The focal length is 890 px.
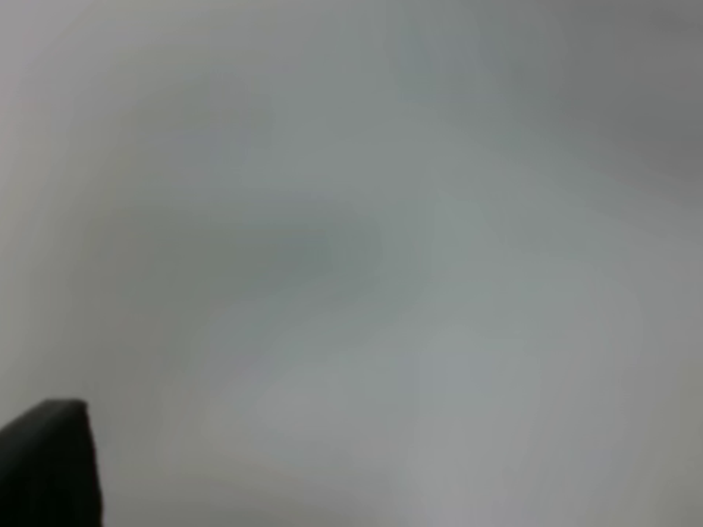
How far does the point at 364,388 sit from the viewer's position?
404 millimetres

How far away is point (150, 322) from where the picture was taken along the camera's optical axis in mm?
420

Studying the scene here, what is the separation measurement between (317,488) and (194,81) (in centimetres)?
22.4

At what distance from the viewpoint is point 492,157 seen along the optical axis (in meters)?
0.454

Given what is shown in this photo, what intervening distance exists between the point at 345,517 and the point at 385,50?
0.248 m

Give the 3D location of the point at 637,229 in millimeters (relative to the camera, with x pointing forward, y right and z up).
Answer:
(436, 142, 17)

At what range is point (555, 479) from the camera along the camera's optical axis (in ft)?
1.260

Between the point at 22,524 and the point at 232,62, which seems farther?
the point at 232,62

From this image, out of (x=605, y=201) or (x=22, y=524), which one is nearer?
(x=22, y=524)

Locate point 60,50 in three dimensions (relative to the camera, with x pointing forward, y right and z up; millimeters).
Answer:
(487, -154, 114)

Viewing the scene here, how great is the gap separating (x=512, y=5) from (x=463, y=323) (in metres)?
0.197

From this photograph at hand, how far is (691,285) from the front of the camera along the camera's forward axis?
1.386ft

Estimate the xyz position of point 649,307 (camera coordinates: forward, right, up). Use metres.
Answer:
(0.418, 0.142, -0.021)

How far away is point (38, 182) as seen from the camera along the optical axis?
452mm

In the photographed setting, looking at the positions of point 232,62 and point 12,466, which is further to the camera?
point 232,62

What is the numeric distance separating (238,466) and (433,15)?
267 millimetres

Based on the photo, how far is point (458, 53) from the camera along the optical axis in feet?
1.585

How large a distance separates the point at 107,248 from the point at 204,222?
1.84 inches

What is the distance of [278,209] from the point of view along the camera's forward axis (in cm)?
44.4

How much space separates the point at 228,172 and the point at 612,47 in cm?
22.1

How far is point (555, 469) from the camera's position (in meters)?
0.386
